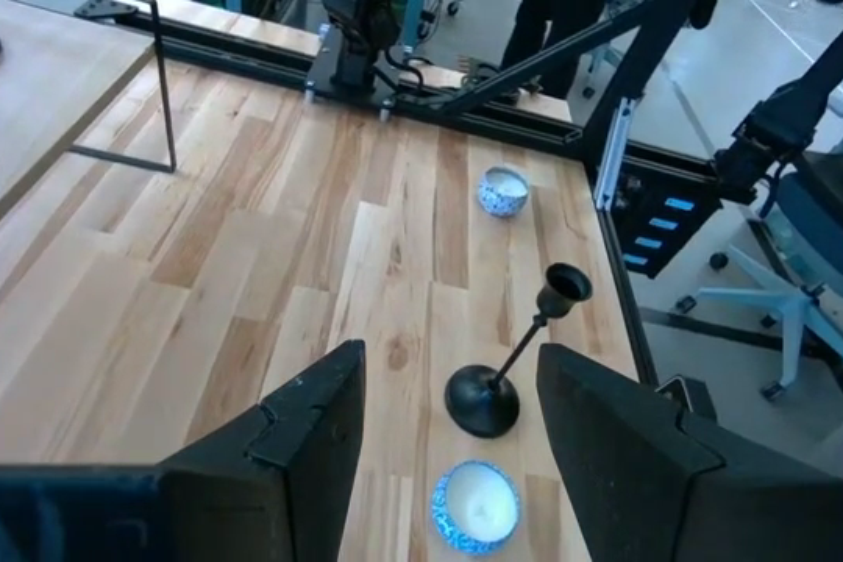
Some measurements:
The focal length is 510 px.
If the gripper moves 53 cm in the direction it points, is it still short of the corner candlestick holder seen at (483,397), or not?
no

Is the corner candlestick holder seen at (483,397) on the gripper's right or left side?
right

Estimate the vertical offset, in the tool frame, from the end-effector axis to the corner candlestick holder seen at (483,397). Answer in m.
down 0.18 m

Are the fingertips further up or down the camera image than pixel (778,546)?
up

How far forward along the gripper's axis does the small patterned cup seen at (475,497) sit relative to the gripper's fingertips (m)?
0.20 m

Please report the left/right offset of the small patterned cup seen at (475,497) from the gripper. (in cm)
right 4 cm

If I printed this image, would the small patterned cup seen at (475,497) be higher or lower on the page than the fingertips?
lower

